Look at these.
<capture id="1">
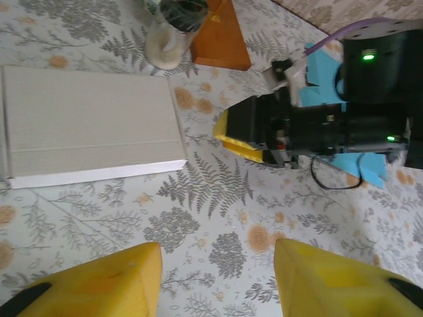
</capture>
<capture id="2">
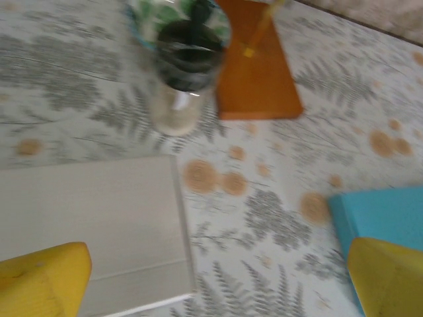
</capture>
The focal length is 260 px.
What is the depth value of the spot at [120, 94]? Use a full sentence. From the look of it, the spot at [120, 94] is 30.6 centimetres from the camera.
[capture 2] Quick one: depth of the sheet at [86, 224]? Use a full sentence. The camera is separated from the sheet at [86, 224] by 21.5 centimetres.
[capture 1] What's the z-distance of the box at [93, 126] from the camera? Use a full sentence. The distance from the camera to the box at [93, 126] is 30.1 centimetres.
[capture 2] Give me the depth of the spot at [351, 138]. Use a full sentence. In camera coordinates, the spot at [351, 138] has a depth of 37.7 centimetres.
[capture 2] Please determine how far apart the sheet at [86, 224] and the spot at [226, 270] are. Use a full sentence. The spot at [226, 270] lies at a distance from the sheet at [86, 224] of about 14.1 centimetres.
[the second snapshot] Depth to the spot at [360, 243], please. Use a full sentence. From the lens, the spot at [360, 243] is about 8.6 centimetres away.
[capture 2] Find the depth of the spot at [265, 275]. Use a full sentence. The image puts the spot at [265, 275] at a depth of 26.8 centimetres.
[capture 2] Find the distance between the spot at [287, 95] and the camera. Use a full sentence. Measured from the camera, the spot at [287, 95] is 35.2 centimetres away.
